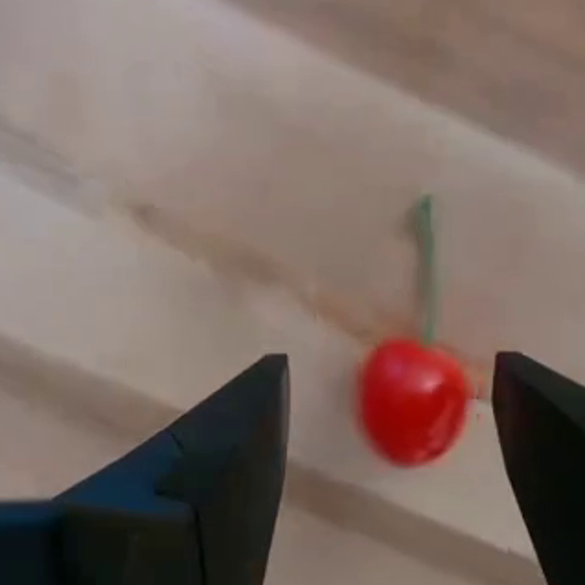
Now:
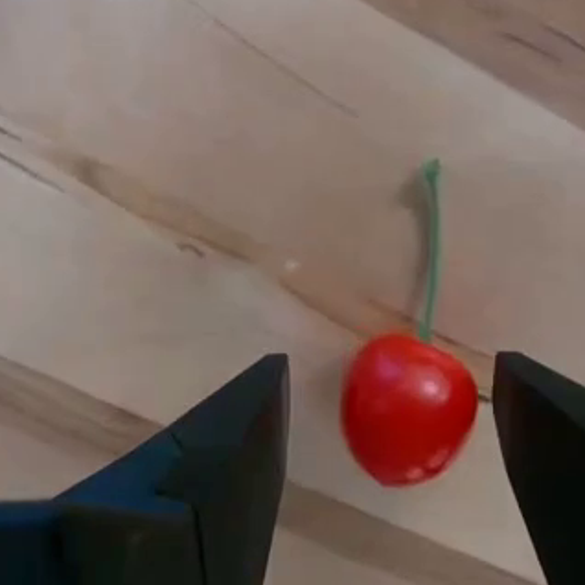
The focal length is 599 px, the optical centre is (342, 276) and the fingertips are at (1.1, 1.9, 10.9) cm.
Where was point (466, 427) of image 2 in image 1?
[464, 416]
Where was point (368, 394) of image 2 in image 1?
[377, 390]
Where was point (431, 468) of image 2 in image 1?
[434, 450]
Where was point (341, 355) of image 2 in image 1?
[352, 357]
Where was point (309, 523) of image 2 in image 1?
[325, 503]
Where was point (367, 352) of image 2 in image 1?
[375, 354]
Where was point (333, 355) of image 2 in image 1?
[345, 358]
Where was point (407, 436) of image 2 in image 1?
[412, 425]
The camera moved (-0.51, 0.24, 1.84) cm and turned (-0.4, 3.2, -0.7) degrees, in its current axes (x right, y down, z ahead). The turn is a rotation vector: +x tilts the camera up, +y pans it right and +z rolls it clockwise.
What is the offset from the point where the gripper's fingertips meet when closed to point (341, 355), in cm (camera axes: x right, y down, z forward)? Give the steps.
In image 1: (352, 357)
Lens distortion: small
Corrected for the turn = (352, 357) rotated by (0.4, -3.2, 0.7) degrees = (318, 353)
Parallax in x = 318 − 341 = -23 px
Pixels from centre = 318 − 342 = -24 px
Depth = (focal length × move right − pixels from centre × move ahead) ÷ parallax = (599 × (-0.51) − (-24) × 1.84) ÷ (-23) = (-305.49 − (-44.16)) ÷ (-23) = -261.33 ÷ (-23) = 11.4 cm
Right of the camera = (x − centre x) × depth ÷ focal length = (341 − 342) × 11.4 ÷ 599 = 0.0 cm
Down from the camera = (y − centre y) × depth ÷ focal length = (355 − 276) × 11.4 ÷ 599 = 1.5 cm
From the fingertips = (right, down, depth) − fingertips = (0.0, 1.5, 11.4) − (1.1, 1.9, 10.9) = (-1.1, -0.4, 0.5) cm
Would the fingertips close on that exact spot? yes
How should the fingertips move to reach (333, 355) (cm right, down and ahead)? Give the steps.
In image 1: (345, 358)
Lens distortion: small
Corrected for the turn = (345, 358) rotated by (0.4, -3.2, 0.7) degrees = (311, 354)
Parallax in x = 311 − 333 = -22 px
Pixels from centre = 311 − 342 = -31 px
Depth = (focal length × move right − pixels from centre × move ahead) ÷ parallax = (599 × (-0.51) − (-31) × 1.84) ÷ (-22) = (-305.49 − (-57.04)) ÷ (-22) = -248.45 ÷ (-22) = 11.3 cm
Right of the camera = (x − centre x) × depth ÷ focal length = (333 − 342) × 11.3 ÷ 599 = -0.2 cm
Down from the camera = (y − centre y) × depth ÷ focal length = (355 − 276) × 11.3 ÷ 599 = 1.5 cm
From the fingertips = (right, down, depth) − fingertips = (-0.2, 1.5, 11.3) − (1.1, 1.9, 10.9) = (-1.3, -0.4, 0.4) cm
Would the fingertips close on that exact spot? yes
